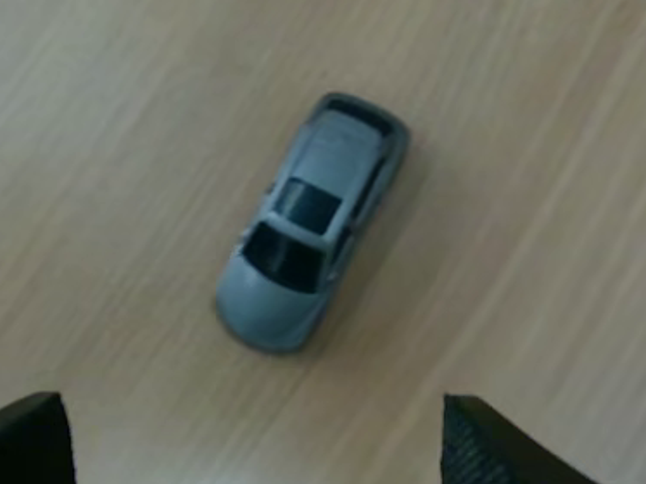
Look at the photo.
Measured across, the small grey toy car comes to 2.4 centimetres.
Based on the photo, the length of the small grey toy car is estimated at 6.5 centimetres.
